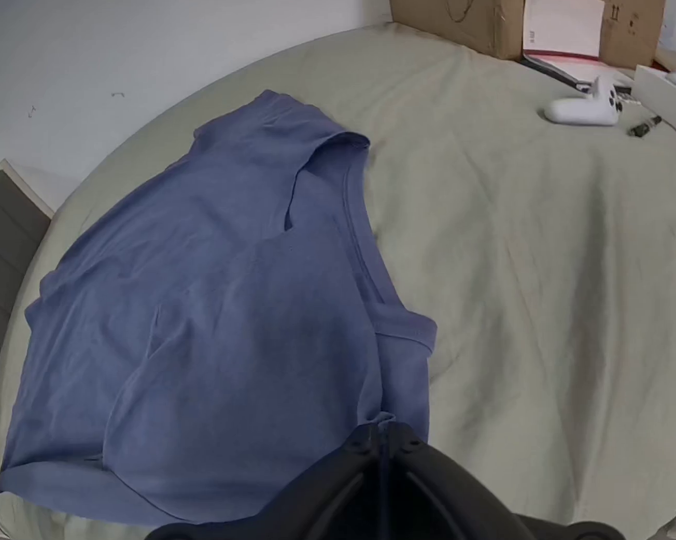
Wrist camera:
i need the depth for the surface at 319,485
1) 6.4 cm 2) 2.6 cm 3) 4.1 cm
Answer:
1)
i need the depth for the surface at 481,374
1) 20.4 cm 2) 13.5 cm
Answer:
2)
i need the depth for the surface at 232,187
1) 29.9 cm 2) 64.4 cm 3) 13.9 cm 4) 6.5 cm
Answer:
1)
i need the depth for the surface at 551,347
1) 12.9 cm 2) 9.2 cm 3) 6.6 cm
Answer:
1)
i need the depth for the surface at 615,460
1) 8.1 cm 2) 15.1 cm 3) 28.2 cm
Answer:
1)
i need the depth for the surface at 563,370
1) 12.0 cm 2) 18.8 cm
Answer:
1)
